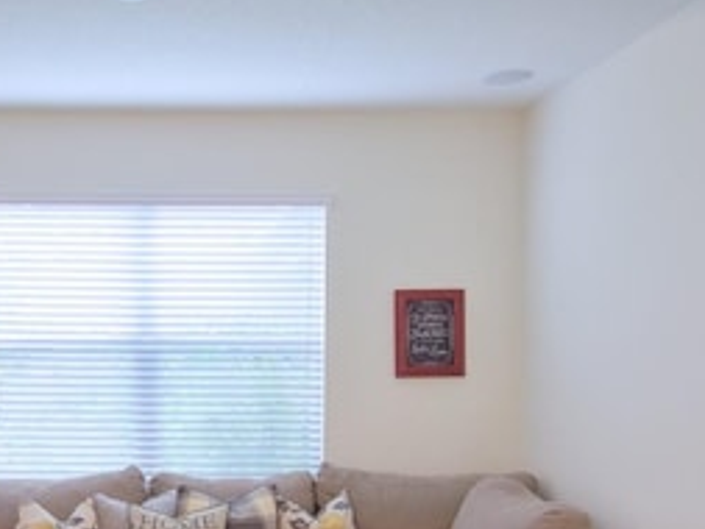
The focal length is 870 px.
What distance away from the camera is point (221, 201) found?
431cm

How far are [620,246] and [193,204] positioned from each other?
188 centimetres

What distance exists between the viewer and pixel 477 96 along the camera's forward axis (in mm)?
4348

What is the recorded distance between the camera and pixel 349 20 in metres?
3.23

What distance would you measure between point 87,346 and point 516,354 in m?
2.14

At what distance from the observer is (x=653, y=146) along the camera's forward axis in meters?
3.53

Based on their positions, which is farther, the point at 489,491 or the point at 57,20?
the point at 489,491

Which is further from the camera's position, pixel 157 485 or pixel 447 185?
pixel 447 185

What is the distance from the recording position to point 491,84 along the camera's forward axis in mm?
4170

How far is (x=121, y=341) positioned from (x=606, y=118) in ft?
7.55

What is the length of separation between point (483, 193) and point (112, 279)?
1.88 meters

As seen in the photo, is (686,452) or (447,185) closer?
(686,452)

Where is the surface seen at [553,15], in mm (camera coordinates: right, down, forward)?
(635, -830, 3342)

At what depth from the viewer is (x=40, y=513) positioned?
3.41 m

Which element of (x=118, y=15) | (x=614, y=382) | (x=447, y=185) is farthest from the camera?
(x=447, y=185)

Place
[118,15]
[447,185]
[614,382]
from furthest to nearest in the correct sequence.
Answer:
[447,185] > [614,382] > [118,15]

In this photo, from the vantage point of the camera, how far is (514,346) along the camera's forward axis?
4.62 m

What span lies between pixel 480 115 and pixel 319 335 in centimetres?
133

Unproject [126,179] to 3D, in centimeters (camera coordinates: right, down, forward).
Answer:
(-111, -42, 422)

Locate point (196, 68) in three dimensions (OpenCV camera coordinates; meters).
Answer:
(-0.65, -0.80, 3.62)

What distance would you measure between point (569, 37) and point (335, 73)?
34.6 inches

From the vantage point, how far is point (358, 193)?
4.50 metres

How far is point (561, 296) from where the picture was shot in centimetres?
421
